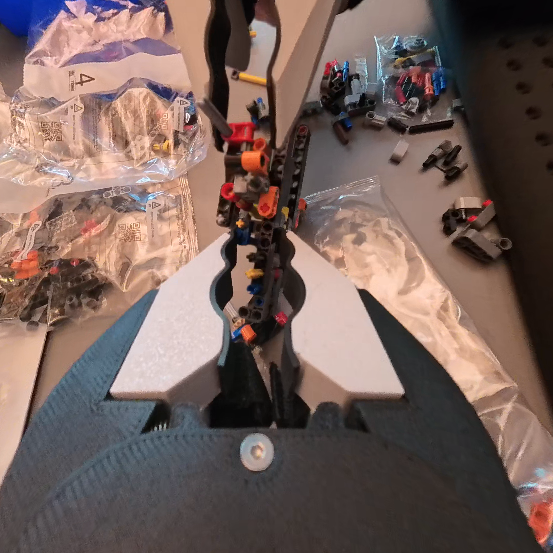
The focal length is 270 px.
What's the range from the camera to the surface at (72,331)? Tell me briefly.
Looks like 19.8 cm.

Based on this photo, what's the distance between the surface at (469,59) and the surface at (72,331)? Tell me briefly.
Around 36.4 cm.

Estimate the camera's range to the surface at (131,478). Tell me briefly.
Estimated at 4.6 cm.

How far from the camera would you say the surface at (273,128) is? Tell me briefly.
The depth is 11.2 cm.

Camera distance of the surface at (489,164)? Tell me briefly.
Looks like 19.3 cm.

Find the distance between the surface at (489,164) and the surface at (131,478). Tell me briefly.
I'd say 25.0 cm.

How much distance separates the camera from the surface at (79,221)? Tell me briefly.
Roughly 21.2 cm.

